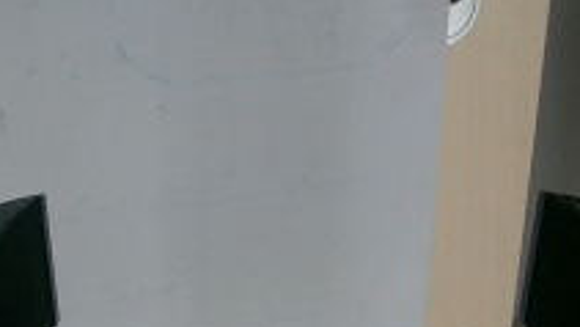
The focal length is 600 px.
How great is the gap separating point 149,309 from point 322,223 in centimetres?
12.3

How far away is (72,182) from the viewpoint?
0.325 meters

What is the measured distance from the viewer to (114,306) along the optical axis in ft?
1.157

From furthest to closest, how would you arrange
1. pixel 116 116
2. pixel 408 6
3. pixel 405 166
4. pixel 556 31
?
pixel 556 31
pixel 405 166
pixel 408 6
pixel 116 116

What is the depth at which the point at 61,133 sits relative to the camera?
316 millimetres

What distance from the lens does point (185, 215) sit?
0.355 m

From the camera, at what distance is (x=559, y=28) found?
4.005ft

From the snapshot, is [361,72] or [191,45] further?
[361,72]

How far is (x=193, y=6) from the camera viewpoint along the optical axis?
32.5 cm

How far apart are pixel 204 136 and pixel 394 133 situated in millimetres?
124

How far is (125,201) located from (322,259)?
0.451 ft

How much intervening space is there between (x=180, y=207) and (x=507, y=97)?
0.802 feet

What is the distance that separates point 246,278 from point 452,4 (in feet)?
0.722

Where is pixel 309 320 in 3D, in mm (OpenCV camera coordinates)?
(12, 107, 407)

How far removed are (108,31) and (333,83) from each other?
0.136 metres

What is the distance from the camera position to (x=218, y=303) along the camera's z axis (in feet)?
1.240

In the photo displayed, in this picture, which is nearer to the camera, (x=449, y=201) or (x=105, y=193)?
(x=105, y=193)

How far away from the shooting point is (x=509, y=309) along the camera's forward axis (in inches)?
19.34

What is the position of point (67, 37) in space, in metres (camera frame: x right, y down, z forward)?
(-0.117, -0.066, 0.305)

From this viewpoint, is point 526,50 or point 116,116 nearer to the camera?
point 116,116

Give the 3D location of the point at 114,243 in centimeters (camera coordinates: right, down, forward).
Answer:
(-10.4, 4.7, 34.3)

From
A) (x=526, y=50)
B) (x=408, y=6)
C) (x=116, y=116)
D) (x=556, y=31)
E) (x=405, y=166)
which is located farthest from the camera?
(x=556, y=31)

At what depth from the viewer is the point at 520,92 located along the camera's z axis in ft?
1.451
